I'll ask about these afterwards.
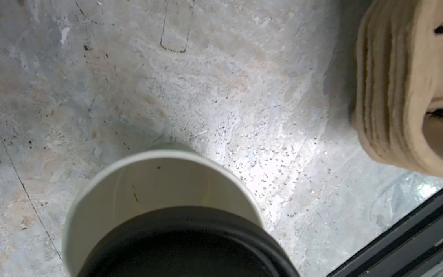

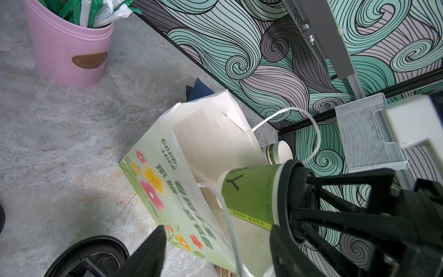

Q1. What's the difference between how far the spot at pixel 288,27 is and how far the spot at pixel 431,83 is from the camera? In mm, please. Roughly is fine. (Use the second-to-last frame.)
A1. 65

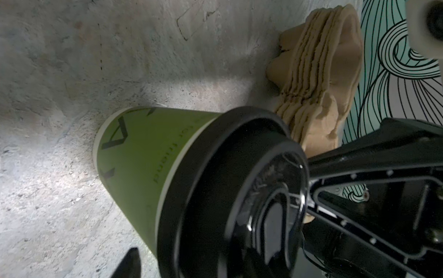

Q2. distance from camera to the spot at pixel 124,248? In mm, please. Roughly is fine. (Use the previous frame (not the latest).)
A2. 220

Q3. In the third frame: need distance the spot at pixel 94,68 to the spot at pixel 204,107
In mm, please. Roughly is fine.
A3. 111

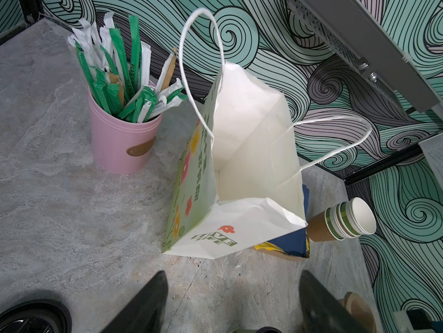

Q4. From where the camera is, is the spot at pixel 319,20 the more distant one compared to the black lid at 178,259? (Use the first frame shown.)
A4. yes

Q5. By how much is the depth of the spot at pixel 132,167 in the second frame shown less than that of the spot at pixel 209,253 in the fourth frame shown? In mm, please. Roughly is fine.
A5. 89

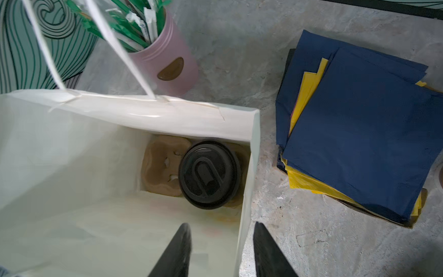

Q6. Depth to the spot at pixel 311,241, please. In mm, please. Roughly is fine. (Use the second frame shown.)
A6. 143

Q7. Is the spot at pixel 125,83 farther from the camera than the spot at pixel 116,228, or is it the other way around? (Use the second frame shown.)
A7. spot at pixel 125,83

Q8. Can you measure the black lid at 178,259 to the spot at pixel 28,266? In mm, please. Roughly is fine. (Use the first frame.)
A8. 213

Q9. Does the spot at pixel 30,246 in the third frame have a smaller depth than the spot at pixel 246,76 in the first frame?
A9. yes

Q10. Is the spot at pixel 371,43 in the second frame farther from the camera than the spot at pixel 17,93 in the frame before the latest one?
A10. yes

